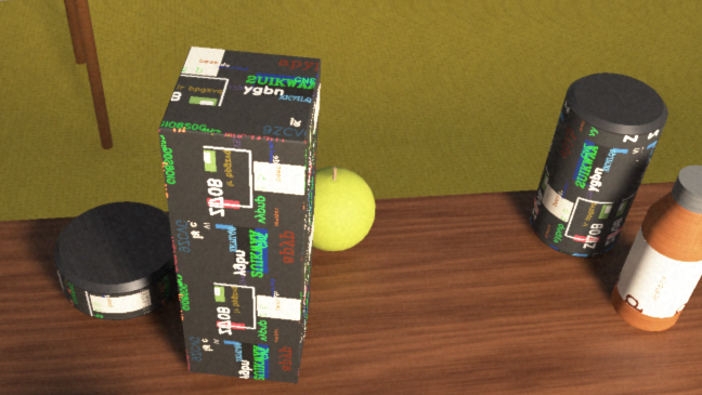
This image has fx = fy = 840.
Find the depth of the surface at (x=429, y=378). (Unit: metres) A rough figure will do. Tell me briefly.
About 0.53 metres.
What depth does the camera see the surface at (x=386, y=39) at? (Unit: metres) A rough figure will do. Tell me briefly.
Somewhere near 2.46 metres.
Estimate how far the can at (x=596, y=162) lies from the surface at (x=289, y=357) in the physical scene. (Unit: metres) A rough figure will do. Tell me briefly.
~0.24 metres
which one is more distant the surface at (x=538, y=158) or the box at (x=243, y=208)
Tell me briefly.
The surface at (x=538, y=158) is deeper.
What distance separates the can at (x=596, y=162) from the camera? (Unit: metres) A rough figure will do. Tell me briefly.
I'd estimate 0.56 metres.
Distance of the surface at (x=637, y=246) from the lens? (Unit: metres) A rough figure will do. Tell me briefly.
Estimated at 0.55 metres.
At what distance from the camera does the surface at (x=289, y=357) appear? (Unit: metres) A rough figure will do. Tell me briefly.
Close to 0.50 metres.
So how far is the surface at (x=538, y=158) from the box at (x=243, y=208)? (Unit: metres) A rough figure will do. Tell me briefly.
The distance is about 1.77 metres.
